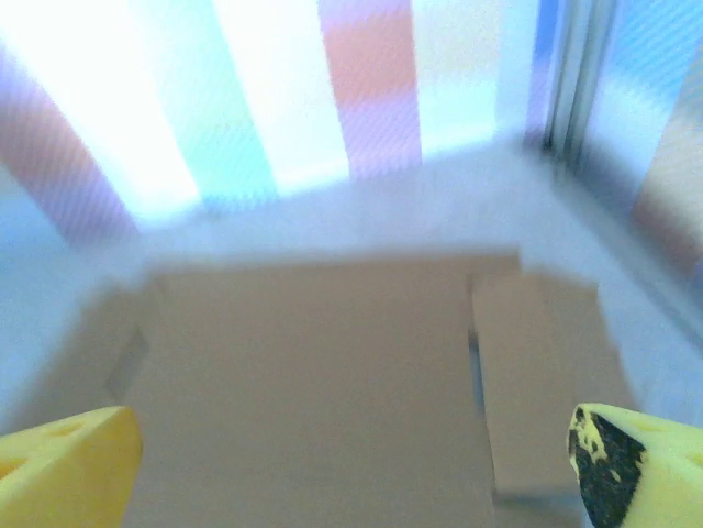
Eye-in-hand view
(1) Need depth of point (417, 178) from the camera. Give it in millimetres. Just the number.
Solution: 484
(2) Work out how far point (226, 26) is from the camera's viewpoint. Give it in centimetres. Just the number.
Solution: 38.9
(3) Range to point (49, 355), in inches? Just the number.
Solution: 15.6
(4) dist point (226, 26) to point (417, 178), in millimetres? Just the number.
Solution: 243
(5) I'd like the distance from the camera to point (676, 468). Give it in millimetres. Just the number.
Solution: 65
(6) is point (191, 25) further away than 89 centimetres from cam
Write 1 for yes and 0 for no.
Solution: 0
